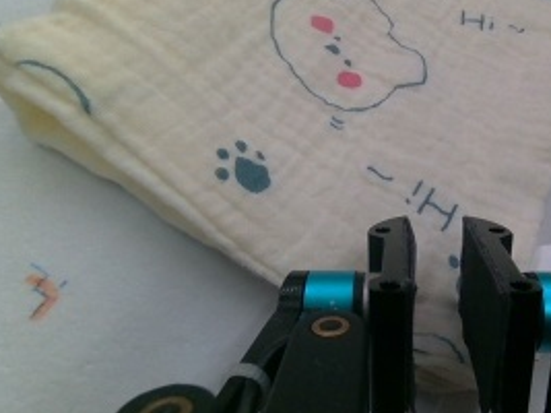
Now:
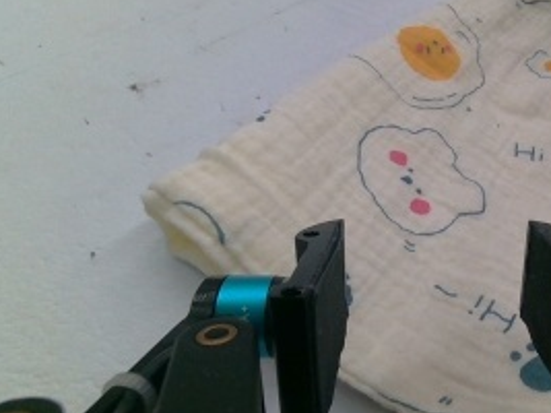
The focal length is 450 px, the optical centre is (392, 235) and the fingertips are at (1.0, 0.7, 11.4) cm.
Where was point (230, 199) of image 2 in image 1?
[96, 59]
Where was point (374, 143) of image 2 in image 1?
[292, 6]
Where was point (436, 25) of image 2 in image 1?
out of view
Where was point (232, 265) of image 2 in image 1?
[105, 141]
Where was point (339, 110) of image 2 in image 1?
out of view
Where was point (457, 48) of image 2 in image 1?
out of view
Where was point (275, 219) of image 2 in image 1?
[162, 85]
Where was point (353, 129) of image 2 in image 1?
out of view
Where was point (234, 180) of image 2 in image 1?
[101, 36]
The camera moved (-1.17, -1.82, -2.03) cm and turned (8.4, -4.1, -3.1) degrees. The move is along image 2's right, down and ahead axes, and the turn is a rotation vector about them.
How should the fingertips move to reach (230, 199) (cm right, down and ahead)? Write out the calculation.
In image 1: (96, 59)
Lens distortion: small
Without the rotation = (96, 59) rotated by (-8.4, 4.1, 3.1) degrees = (159, 124)
Parallax in y = 124 − 199 = -75 px
Pixels from centre = 124 − 235 = -111 px
Depth = (focal length × move down − pixels from centre × move ahead) / parallax = (450 × (-1.82) − (-111) × (-2.03)) / (-75) = (-819 − 225.33) / (-75) = -1044.33 / (-75) = 13.9 cm
Right of the camera = (x − centre x) × depth / focal length = (230 − 392) × 13.9 / 450 = -5.0 cm
Down from the camera = (y − centre y) × depth / focal length = (199 − 235) × 13.9 / 450 = -1.1 cm
From the fingertips = (right, down, depth) − fingertips = (-5.0, -1.1, 13.9) − (1.0, 0.7, 11.4) = (-6.0, -1.8, 2.5) cm
Between the fingers? no
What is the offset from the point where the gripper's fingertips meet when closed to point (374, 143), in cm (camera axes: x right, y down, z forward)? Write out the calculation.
In image 1: (292, 6)
Lens distortion: small
Without the rotation = (292, 6) rotated by (-8.4, 4.1, 3.1) degrees = (340, 82)
Parallax in y = 82 − 143 = -61 px
Pixels from centre = 82 − 235 = -153 px
Depth = (focal length × move down − pixels from centre × move ahead) / parallax = (450 × (-1.82) − (-153) × (-2.03)) / (-61) = (-819 − 310.59) / (-61) = -1129.59 / (-61) = 18.5 cm
Right of the camera = (x − centre x) × depth / focal length = (374 − 392) × 18.5 / 450 = -0.7 cm
Down from the camera = (y − centre y) × depth / focal length = (143 − 235) × 18.5 / 450 = -3.8 cm
From the fingertips = (right, down, depth) − fingertips = (-0.7, -3.8, 18.5) − (1.0, 0.7, 11.4) = (-1.7, -4.5, 7.1) cm
Between the fingers? no
